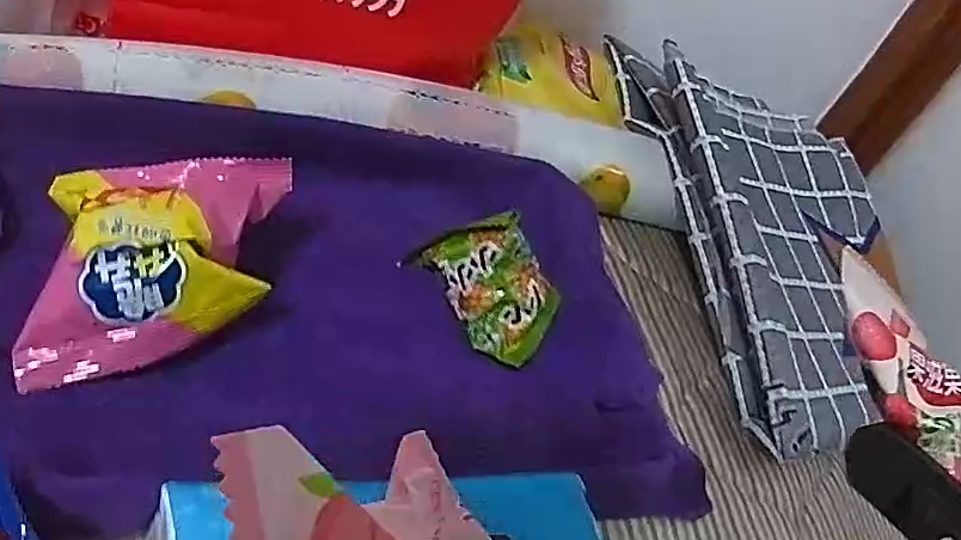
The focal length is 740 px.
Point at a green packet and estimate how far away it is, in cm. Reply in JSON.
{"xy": [491, 293], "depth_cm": 34.6}
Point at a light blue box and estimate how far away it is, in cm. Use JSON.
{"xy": [562, 535], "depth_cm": 25.0}
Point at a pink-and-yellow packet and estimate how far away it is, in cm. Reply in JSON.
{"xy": [145, 272], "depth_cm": 25.7}
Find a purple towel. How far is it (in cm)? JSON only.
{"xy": [349, 393], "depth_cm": 32.0}
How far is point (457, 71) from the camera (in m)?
0.424
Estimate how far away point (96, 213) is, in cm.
25.4
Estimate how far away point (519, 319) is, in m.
0.360
